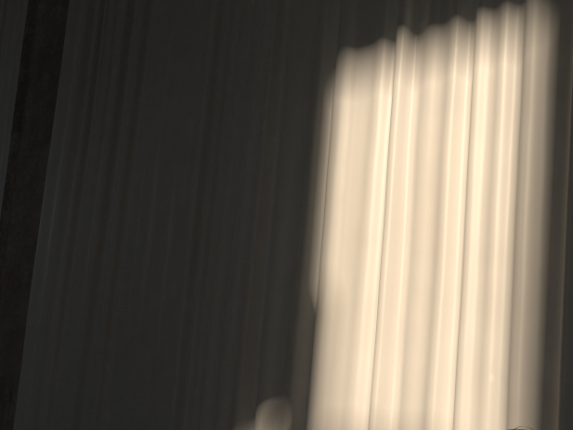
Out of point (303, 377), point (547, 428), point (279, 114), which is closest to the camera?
point (547, 428)

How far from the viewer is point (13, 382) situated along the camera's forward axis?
30.3ft

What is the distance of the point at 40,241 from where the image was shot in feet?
30.2

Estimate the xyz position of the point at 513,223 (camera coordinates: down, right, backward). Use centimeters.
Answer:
(6, 152, -559)

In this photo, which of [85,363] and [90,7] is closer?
[85,363]

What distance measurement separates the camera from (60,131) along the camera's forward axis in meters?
9.52

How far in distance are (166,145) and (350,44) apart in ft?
7.25

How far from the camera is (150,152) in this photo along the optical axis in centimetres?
830

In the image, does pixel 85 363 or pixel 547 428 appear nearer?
pixel 547 428

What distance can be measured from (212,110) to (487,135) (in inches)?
115

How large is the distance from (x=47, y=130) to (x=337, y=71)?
179 inches

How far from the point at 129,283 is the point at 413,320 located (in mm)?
3313

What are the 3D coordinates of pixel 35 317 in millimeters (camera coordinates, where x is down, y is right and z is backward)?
(1131, -2803, -8965)

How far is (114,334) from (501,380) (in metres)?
4.14

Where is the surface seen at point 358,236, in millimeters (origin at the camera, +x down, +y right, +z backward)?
(169, 558, -6364)

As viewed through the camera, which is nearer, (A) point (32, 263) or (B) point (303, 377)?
(B) point (303, 377)

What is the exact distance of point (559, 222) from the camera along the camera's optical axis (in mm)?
5376

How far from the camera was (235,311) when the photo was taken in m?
7.00

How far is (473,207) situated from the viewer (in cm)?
576

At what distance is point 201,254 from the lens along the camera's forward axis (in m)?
7.39

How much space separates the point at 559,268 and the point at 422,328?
1.04 metres

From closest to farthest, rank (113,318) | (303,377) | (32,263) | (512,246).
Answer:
(512,246), (303,377), (113,318), (32,263)

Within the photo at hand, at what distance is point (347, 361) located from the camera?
241 inches
